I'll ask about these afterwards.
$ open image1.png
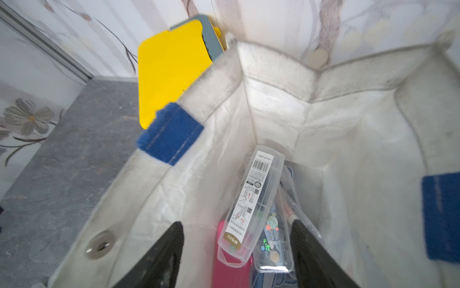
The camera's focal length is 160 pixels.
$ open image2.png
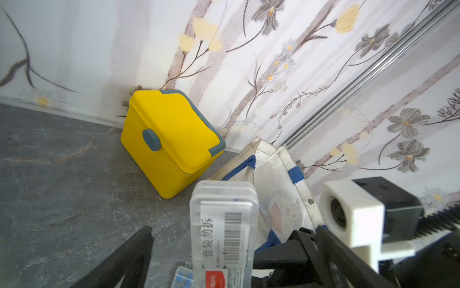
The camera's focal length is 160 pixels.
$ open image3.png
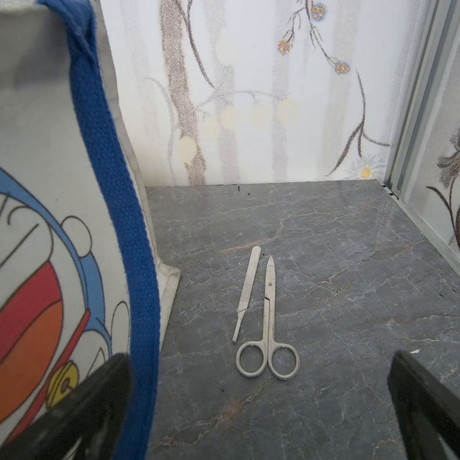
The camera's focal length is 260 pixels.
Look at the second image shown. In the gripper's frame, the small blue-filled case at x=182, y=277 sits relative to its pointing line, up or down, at 0.283 m down.
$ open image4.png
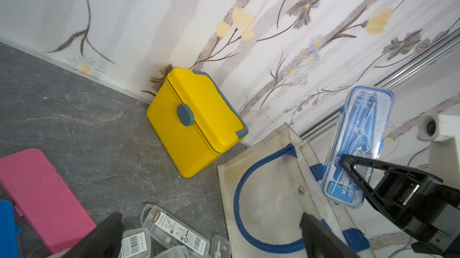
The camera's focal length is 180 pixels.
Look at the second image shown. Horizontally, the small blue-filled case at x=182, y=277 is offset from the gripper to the left.
